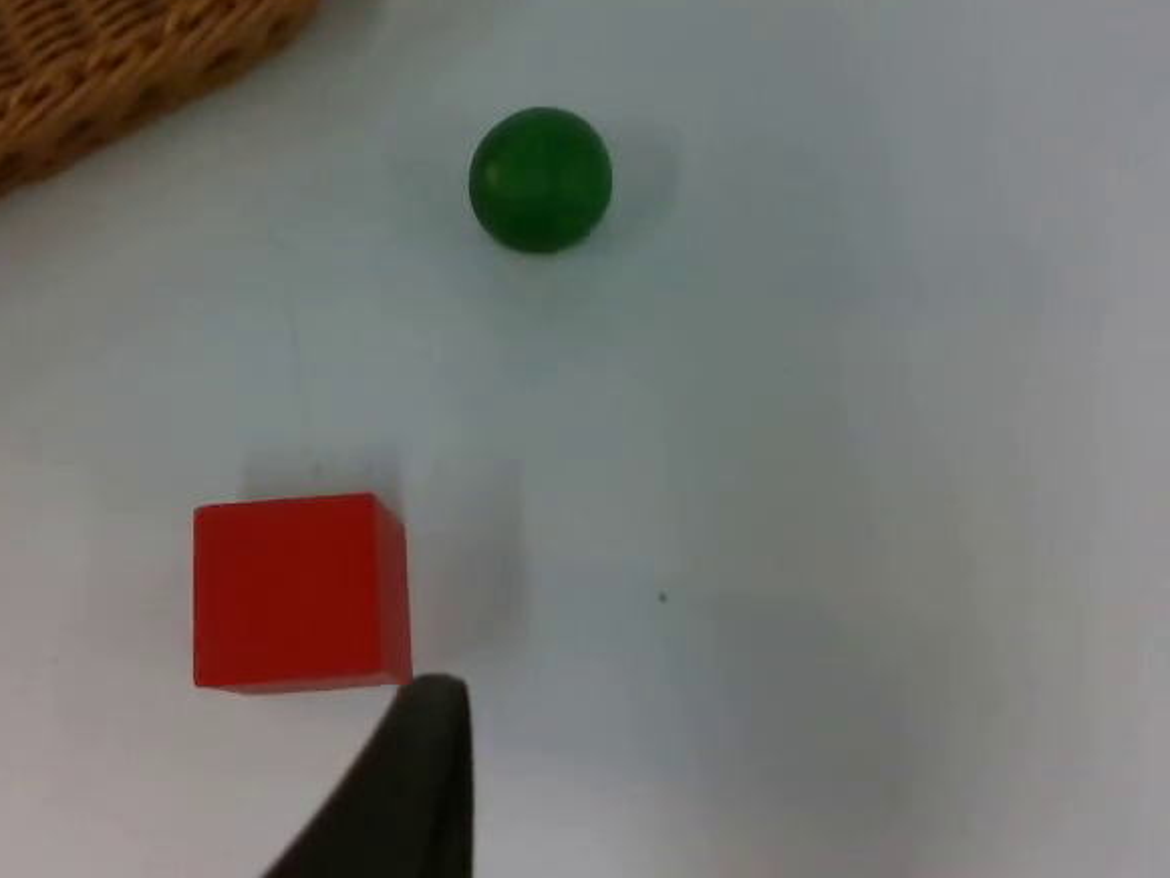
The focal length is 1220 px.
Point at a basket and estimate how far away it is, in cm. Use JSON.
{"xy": [45, 31], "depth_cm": 41.3}
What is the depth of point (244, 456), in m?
0.38
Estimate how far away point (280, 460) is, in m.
0.38
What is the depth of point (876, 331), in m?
0.38
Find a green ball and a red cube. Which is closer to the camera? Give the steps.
Green ball: pixel (540, 168), depth ≈ 35.7 cm
Red cube: pixel (299, 576), depth ≈ 31.8 cm
Depths: 31.8 < 35.7
Closer to the camera: red cube
